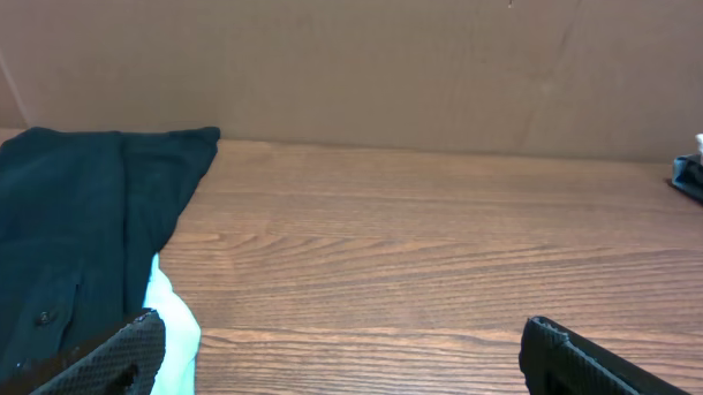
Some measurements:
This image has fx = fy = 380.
Q: Is it pixel [444, 112] or pixel [547, 367] that's closer to the camera?
A: pixel [547, 367]
Q: Is it pixel [408, 285] or pixel [358, 162] that's closer to the camera?
A: pixel [408, 285]
Q: Is it pixel [305, 19] or pixel [625, 115] that's closer to the camera?
A: pixel [305, 19]
Q: Tell me how far into the scene pixel [620, 65] sits, measured from the camera. Report lengths in cm. Round it. Say it as you would aloud.
A: fifty-eight centimetres
